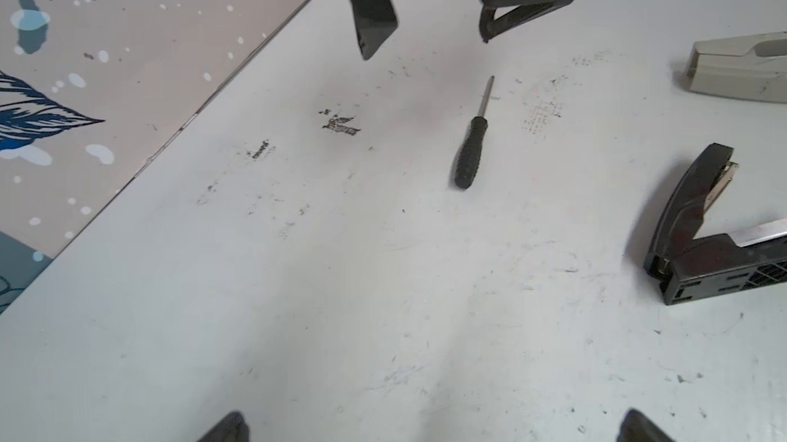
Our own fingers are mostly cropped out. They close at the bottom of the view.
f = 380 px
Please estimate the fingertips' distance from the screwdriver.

0.252 m

